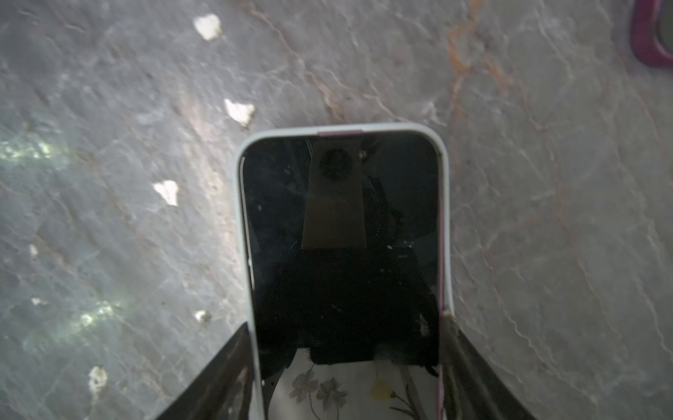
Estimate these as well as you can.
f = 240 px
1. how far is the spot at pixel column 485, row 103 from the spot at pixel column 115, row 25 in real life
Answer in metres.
About 0.140 m, straight-line.
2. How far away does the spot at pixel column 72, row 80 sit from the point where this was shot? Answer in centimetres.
Its depth is about 8.8 cm.
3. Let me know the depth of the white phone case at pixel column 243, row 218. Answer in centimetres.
It's roughly 8.9 cm from the lens.
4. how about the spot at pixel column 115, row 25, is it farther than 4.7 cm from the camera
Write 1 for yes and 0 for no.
1
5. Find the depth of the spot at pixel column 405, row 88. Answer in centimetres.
Somewhere near 9.1 cm.
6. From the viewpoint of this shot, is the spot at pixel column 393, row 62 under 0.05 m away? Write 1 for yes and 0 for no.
0
